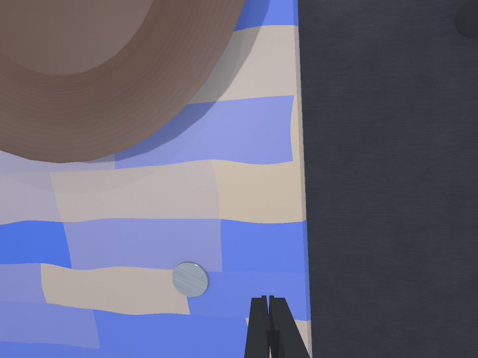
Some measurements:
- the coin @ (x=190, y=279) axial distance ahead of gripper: 7.7cm
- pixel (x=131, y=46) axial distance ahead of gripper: 9.6cm
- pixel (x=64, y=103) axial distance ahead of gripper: 9.7cm
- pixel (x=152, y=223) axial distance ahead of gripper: 8.8cm
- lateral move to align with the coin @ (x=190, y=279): Left 4.1cm
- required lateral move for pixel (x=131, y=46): Left
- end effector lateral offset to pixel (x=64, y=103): Left 11.2cm
